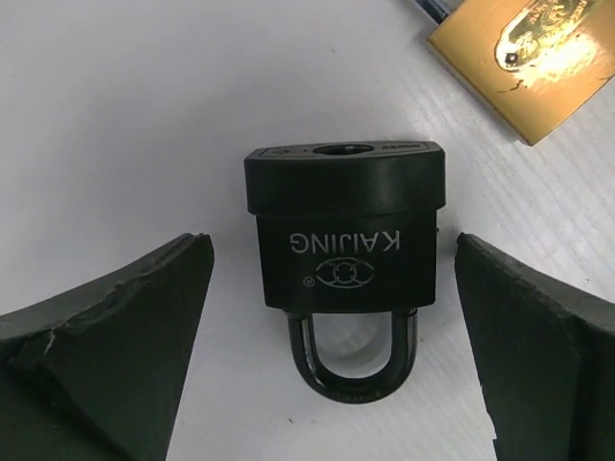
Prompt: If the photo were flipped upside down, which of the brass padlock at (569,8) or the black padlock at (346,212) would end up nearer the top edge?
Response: the black padlock

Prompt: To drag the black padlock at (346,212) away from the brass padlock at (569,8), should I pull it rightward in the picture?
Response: no

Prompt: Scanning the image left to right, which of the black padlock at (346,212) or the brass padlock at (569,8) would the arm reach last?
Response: the brass padlock

